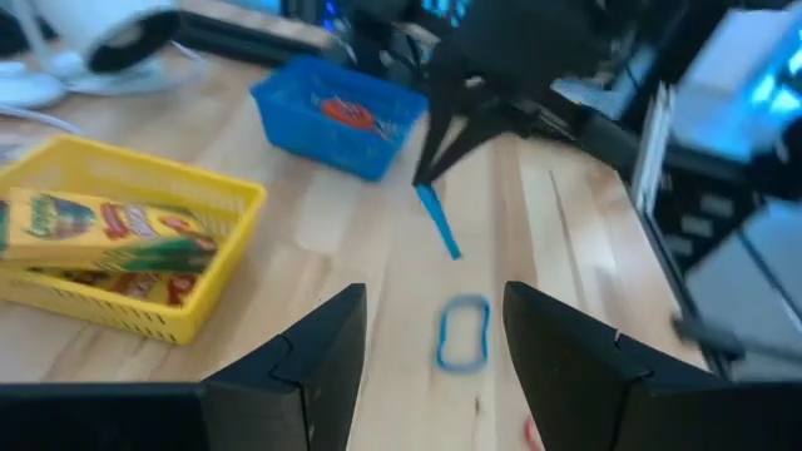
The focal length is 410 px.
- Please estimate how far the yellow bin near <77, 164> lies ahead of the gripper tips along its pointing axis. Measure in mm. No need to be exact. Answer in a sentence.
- The yellow bin near <77, 164> is 189 millimeters ahead.
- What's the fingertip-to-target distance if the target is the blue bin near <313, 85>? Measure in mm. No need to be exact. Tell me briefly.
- Roughly 421 millimeters.
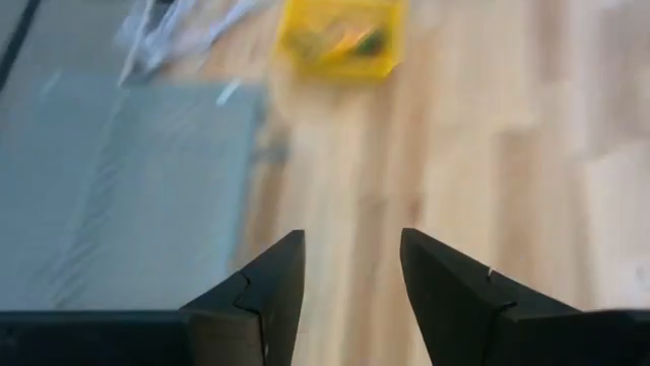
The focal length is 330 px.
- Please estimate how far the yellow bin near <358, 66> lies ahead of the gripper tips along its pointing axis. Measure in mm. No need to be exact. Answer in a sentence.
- The yellow bin is 346 millimeters ahead.
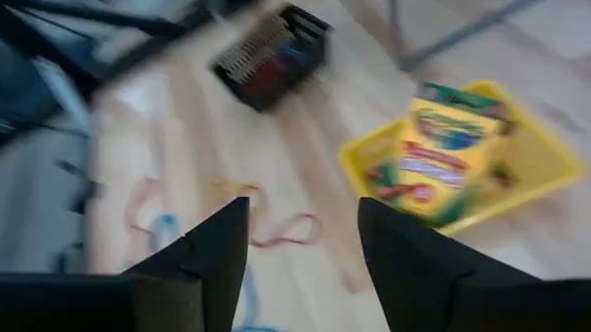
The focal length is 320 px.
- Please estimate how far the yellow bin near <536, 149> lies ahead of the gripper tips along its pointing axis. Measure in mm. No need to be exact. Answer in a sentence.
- The yellow bin near <536, 149> is 158 millimeters ahead.
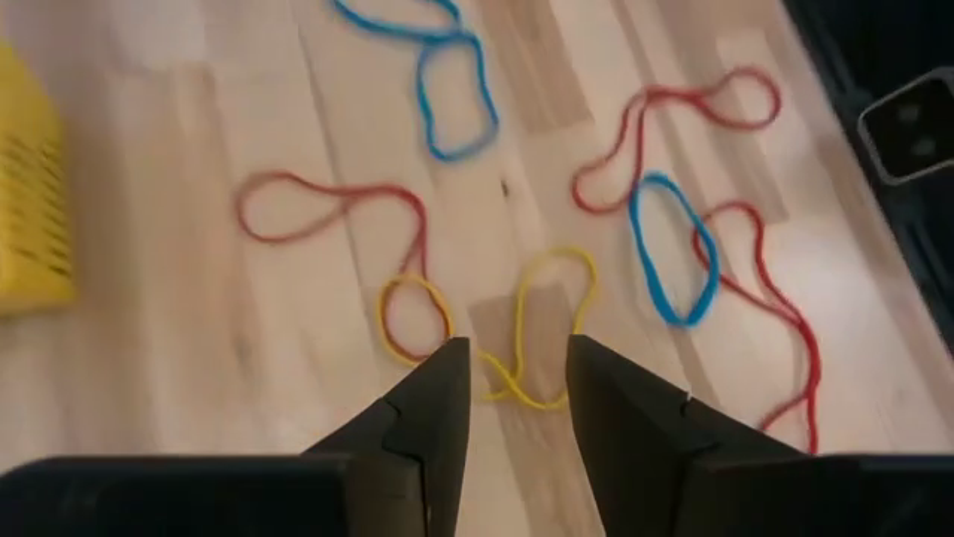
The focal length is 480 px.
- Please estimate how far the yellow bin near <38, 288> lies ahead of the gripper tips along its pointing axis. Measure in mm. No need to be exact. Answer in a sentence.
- The yellow bin is 59 millimeters ahead.
